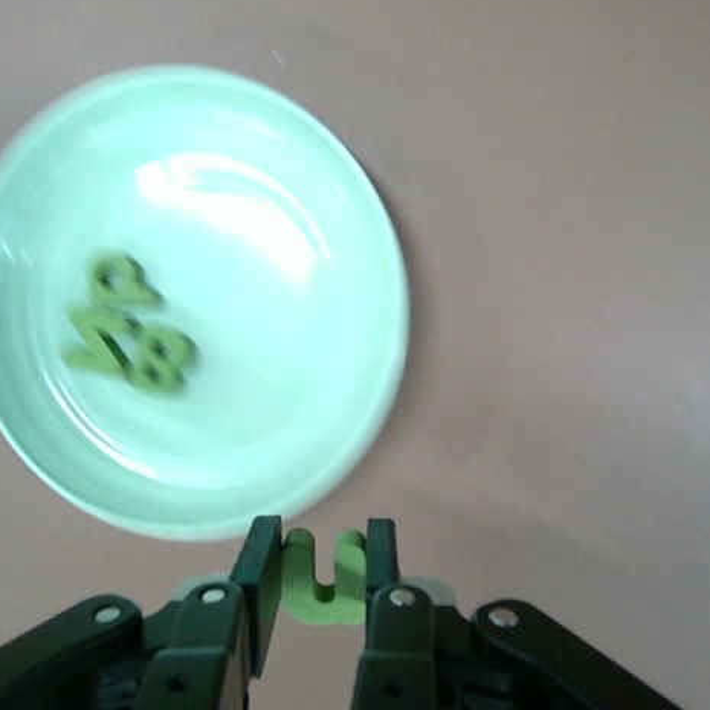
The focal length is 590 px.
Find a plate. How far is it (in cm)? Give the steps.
Pixel: (182, 289)
Endpoints: (17, 137), (349, 469)
Apparent size = sqrt((349 - 17)^2 + (469 - 137)^2) = 470 px
True size ≈ 20.5 cm
Distance from the camera = focal length * true size / apparent size = 590 * 20.5 / 470 = 25.7 cm
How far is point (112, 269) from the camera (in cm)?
27.5
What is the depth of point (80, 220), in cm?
27.4
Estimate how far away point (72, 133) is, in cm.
26.1
